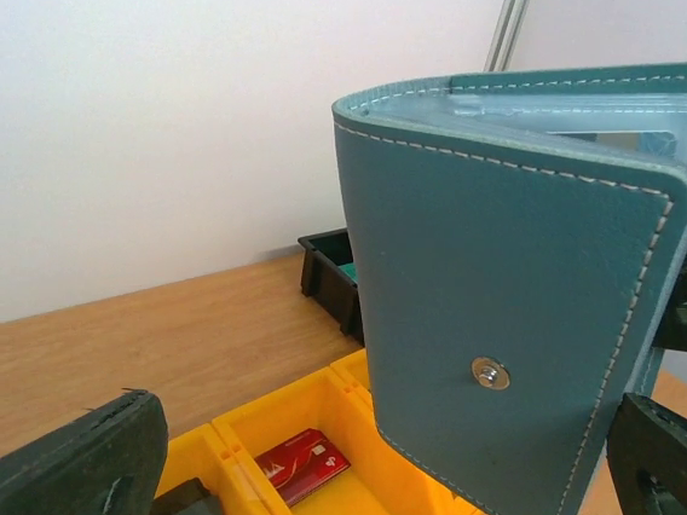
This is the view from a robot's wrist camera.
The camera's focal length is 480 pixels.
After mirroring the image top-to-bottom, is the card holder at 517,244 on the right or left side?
Right.
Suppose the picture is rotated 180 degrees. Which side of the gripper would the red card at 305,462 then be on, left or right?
Right.
